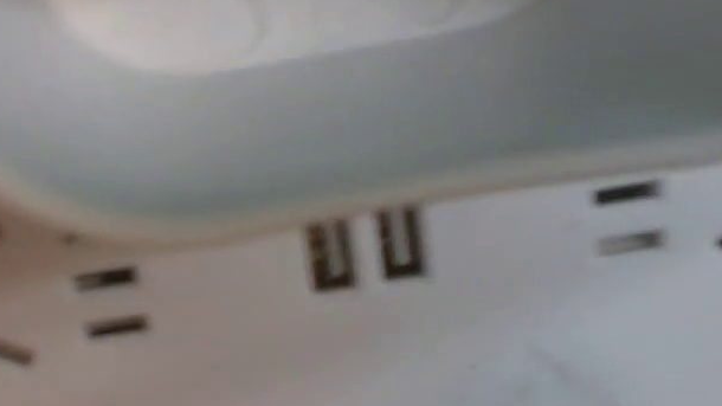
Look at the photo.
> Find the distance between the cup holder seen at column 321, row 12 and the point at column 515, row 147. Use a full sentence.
The estimated distance from the point at column 515, row 147 to the cup holder seen at column 321, row 12 is 2.0 inches.
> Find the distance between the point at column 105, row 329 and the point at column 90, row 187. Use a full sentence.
The estimated distance from the point at column 90, row 187 to the point at column 105, row 329 is 2.3 inches.
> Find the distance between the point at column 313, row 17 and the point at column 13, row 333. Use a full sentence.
The estimated distance from the point at column 13, row 333 to the point at column 313, row 17 is 2.0 inches.
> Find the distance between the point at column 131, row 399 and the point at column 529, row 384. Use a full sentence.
The estimated distance from the point at column 529, row 384 to the point at column 131, row 399 is 2.0 inches.
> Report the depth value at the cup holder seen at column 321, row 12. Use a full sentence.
The range from the camera to the cup holder seen at column 321, row 12 is 4.7 inches.
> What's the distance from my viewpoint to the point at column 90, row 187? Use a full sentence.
Relative to the camera, the point at column 90, row 187 sits at a depth of 2.8 inches.
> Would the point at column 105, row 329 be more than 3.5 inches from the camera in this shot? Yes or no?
Yes.
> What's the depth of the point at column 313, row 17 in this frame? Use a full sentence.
From where the picture was taken, the point at column 313, row 17 is about 4.7 inches away.
